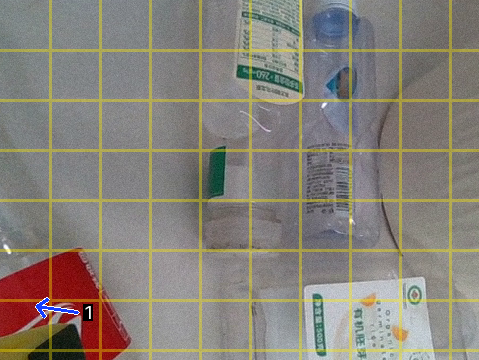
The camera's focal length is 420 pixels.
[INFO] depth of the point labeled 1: 141 mm
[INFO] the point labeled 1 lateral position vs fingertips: Left: 85 mm
